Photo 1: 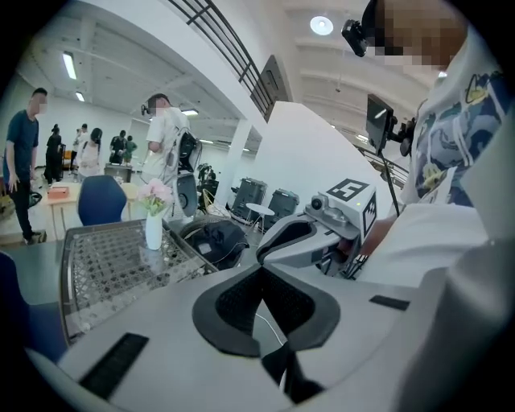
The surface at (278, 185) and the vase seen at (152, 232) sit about 3.08 metres from each other.
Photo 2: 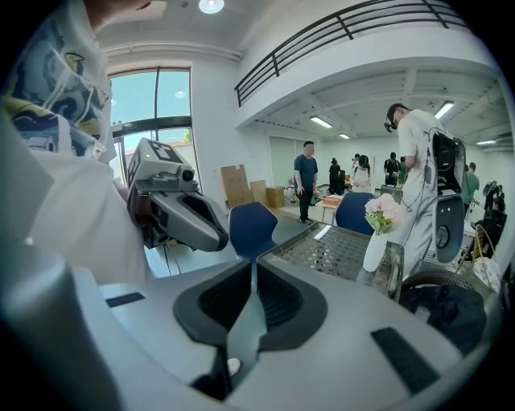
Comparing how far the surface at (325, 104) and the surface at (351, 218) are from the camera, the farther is the surface at (325, 104).
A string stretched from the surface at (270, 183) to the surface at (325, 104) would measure 3.03 metres.
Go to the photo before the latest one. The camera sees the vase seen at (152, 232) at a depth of 0.44 metres.
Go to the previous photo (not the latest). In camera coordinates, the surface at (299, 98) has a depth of 4.44 metres.
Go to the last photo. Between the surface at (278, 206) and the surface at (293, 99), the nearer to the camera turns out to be the surface at (293, 99).
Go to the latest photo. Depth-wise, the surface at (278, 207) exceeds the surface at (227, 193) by 0.78 metres.
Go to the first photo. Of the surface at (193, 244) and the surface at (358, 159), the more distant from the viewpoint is the surface at (358, 159).
